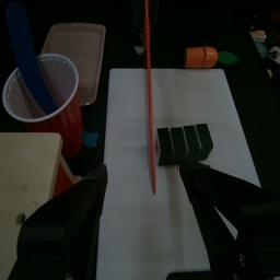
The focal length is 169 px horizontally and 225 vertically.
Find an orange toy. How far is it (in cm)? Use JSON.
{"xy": [198, 56], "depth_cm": 39.8}
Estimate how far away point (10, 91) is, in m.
0.244
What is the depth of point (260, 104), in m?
0.375
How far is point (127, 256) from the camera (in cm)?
24.9
